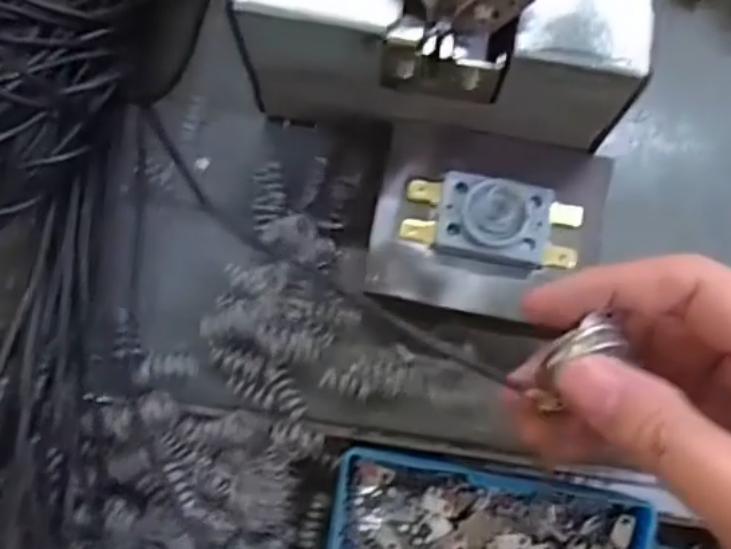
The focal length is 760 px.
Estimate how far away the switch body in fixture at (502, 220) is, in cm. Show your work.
Edge pixels: (405, 196), (581, 226)
Physical size ~ 6.2 cm
Size in the image = sqrt((581 - 405)**2 + (226 - 196)**2) = 179 px
Distance = focal length * physical size / size in the image = 760 * 6.2 / 179 = 26.3 cm
